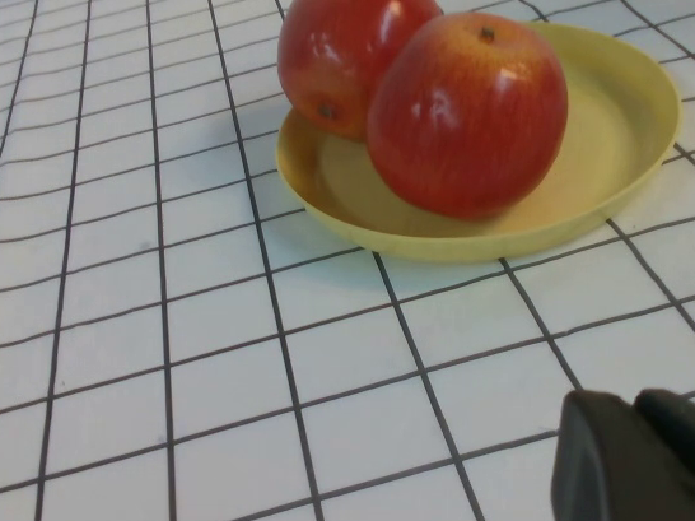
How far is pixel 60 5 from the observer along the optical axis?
631mm

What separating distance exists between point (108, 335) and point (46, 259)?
0.075 meters

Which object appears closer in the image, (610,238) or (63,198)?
(610,238)

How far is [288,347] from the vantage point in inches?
12.01

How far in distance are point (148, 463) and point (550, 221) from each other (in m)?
0.190

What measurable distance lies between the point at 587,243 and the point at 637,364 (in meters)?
0.065

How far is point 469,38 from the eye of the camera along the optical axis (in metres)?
0.295

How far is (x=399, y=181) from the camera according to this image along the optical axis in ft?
1.050

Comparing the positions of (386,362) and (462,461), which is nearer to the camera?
(462,461)

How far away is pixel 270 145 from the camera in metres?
0.418

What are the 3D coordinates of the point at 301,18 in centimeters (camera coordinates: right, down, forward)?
(-2.1, -10.8, 34.8)

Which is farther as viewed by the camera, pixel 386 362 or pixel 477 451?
pixel 386 362

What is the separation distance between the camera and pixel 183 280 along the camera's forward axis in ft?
1.139

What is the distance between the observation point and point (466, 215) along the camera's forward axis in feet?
1.062

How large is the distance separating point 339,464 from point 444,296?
0.282 ft

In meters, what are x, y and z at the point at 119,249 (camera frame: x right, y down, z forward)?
(-0.111, -0.006, 0.373)

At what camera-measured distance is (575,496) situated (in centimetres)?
10.2
